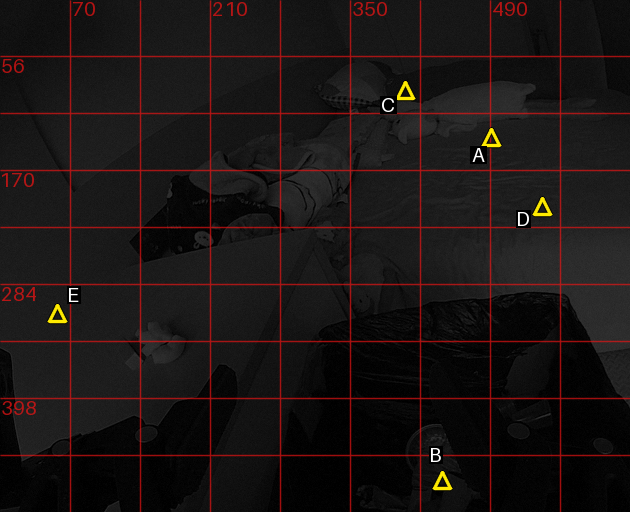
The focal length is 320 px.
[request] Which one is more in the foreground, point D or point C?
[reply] point D
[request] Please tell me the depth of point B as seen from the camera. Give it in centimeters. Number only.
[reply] 31.9
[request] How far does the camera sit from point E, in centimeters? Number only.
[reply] 48.2
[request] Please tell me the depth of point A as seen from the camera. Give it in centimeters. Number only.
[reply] 108.1
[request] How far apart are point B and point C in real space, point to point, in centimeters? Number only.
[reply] 174.4
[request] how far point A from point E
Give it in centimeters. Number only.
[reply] 146.7
